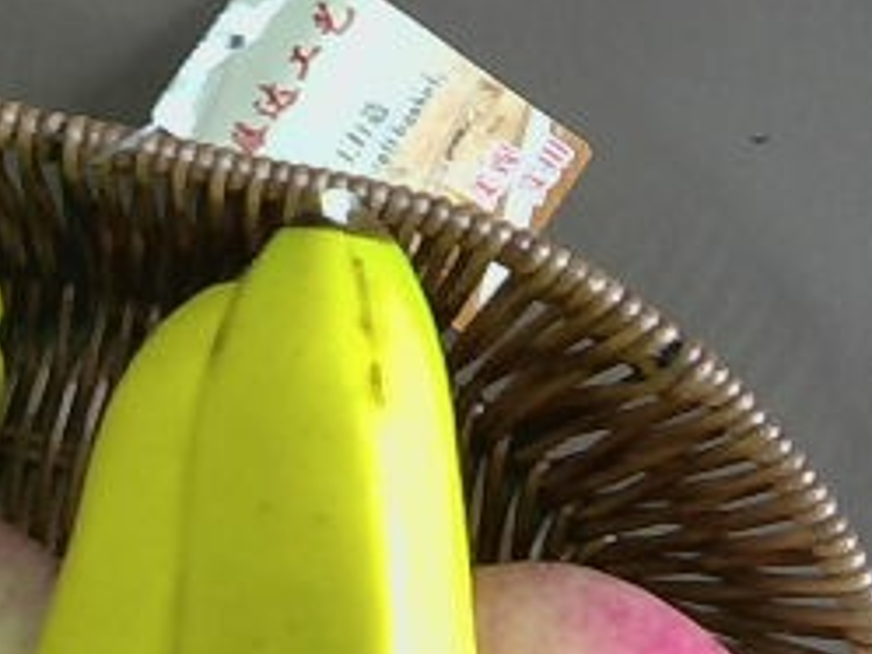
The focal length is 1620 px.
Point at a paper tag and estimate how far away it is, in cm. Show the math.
Location: (309, 71)
Edge pixels: (210, 28), (547, 215)
Span in the image = √((547 - 210)² + (215 - 28)²) = 385 px
Real span ≈ 7.2 cm
Depth = focal length × real span / span in the image = 1620 × 7.2 / 385 = 30.3 cm
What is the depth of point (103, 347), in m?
0.31
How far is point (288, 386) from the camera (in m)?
0.22
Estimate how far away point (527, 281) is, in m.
0.26
